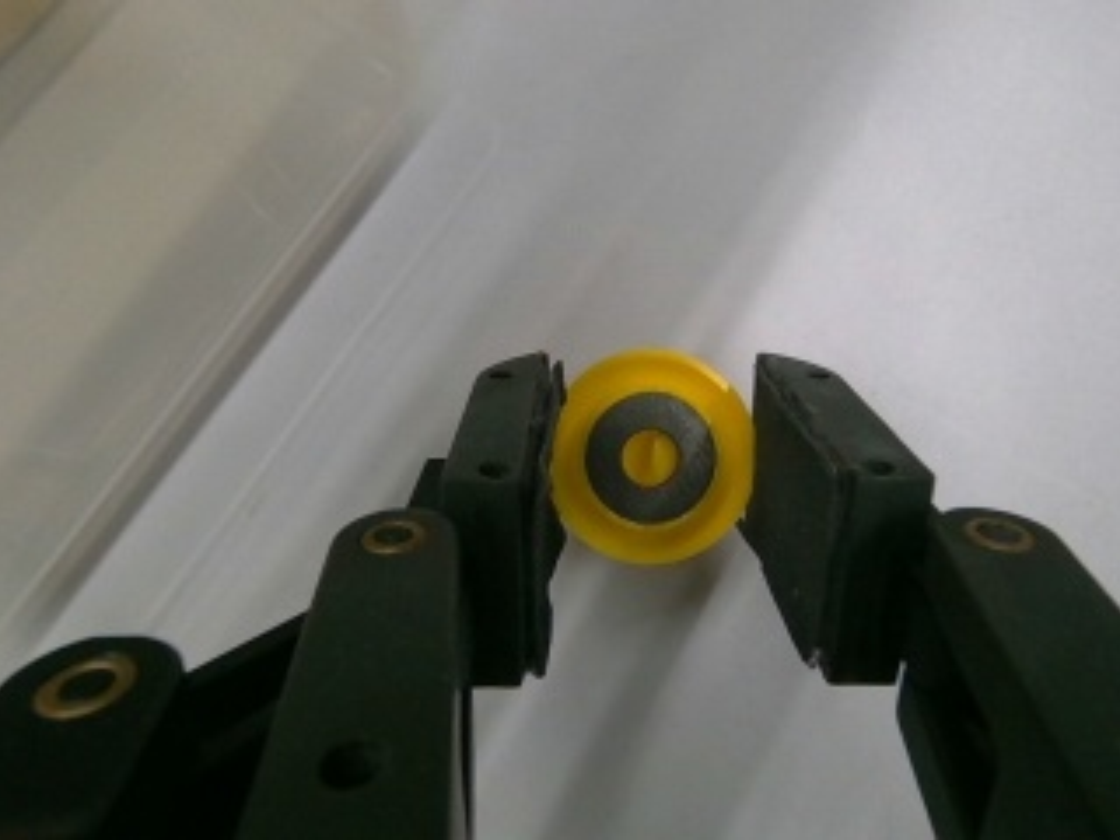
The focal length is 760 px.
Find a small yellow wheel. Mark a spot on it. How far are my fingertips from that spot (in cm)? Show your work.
Where the fingertips would meet: pixel (670, 433), depth: about 11.2 cm
Small yellow wheel: pixel (649, 460), depth: about 9.5 cm
Ahead = object depth - fingertip depth = 9.5 - 11.2 = -1.7 cm
Right of the fingertips: about -0.4 cm
Down from the fingertips: about 0.3 cm
Total distance = sqrt(ahead^2 + right^2 + down^2) = sqrt((-1.7)^2 + (-0.4)^2 + 0.3^2) = 1.8 cm
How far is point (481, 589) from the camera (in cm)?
7.6
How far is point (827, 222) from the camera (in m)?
0.136
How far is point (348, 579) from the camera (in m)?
0.065
